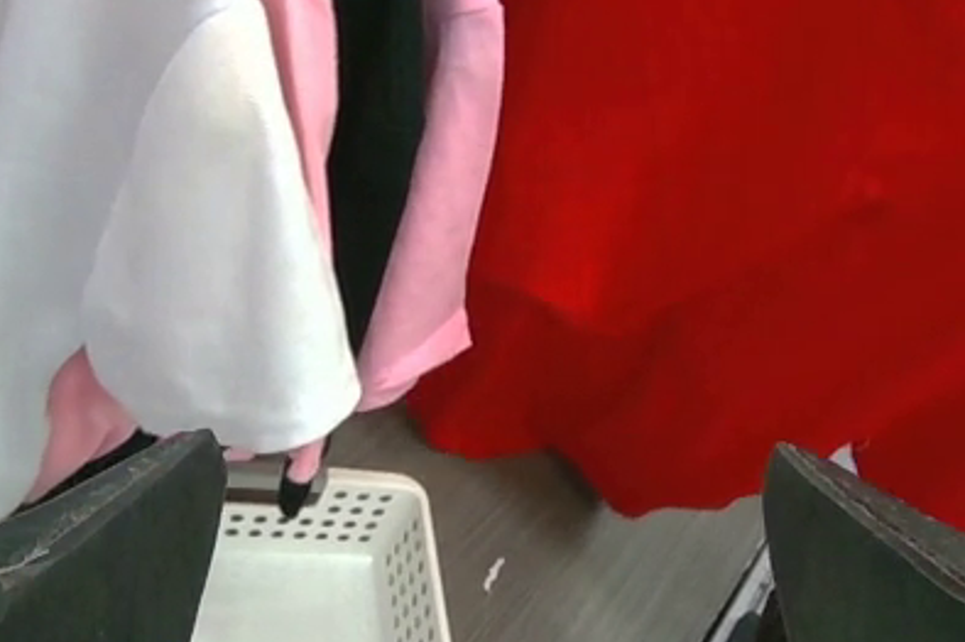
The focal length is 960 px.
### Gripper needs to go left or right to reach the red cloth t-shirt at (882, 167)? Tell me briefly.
right

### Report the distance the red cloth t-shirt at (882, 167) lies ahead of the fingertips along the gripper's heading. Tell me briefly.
23.5 cm ahead.

